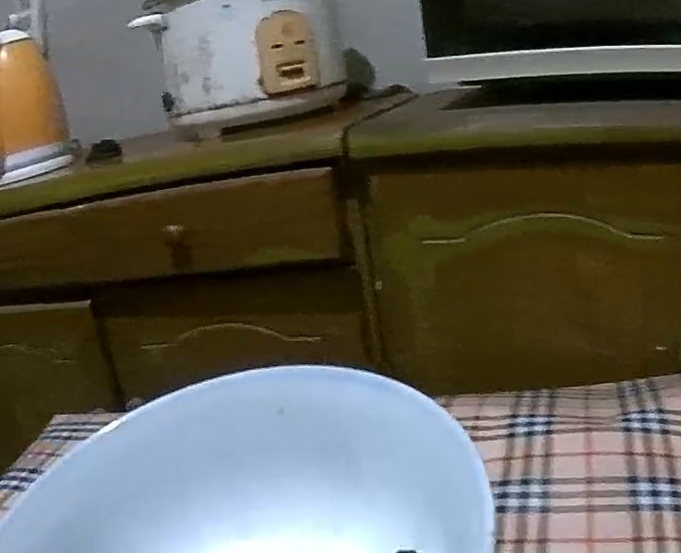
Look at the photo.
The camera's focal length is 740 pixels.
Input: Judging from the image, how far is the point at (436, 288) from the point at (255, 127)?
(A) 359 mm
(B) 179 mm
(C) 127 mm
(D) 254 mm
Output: A
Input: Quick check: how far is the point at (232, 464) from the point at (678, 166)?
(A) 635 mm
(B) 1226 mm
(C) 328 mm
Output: A
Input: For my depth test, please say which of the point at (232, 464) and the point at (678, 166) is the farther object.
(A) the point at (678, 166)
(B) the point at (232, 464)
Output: A
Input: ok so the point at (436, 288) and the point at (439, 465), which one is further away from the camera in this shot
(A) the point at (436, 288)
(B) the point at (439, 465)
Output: A
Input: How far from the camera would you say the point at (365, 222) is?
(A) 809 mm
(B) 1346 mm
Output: A
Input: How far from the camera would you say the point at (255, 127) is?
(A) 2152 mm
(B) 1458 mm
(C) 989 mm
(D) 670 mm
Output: C
